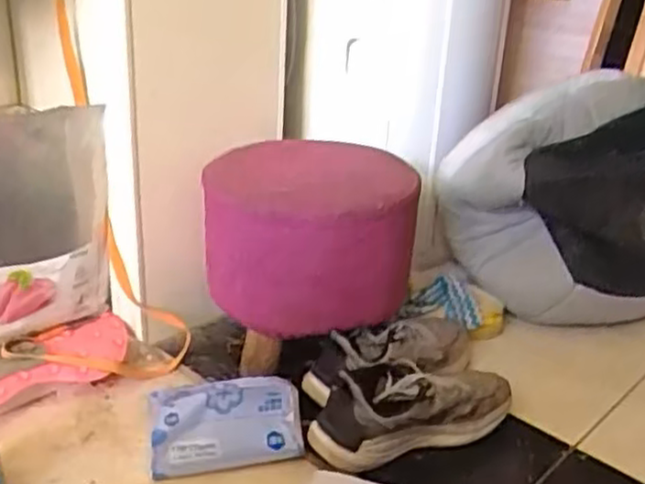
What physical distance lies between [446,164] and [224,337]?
0.426 metres

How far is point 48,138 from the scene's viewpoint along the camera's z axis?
930mm

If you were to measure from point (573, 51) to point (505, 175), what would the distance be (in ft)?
1.708

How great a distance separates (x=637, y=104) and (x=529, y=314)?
36.4 cm

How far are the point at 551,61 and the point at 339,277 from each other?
2.783ft

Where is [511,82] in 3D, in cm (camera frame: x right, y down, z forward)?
(40.0, -33.8, 154.8)

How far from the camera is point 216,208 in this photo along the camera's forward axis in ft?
3.196

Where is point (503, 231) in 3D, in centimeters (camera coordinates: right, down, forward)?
(28.0, -1.6, 113.4)

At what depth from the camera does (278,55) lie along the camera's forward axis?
1.415m

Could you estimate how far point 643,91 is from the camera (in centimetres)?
113.4

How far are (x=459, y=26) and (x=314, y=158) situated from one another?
356 mm

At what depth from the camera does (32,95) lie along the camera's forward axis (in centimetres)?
110.9

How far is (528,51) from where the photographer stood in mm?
1470

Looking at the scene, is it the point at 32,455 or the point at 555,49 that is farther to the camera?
the point at 555,49

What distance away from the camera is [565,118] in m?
1.093

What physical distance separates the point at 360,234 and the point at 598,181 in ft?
1.444

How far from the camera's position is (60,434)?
2.946 feet

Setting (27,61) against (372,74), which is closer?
(27,61)

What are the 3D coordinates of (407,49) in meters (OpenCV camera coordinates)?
(0.138, -0.315, 1.193)

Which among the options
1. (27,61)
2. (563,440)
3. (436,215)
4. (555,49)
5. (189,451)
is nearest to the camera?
(189,451)

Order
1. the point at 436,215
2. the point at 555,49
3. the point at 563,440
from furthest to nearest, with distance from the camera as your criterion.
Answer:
the point at 555,49 > the point at 436,215 > the point at 563,440

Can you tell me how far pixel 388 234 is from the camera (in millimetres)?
864

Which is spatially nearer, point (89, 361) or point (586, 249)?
point (89, 361)
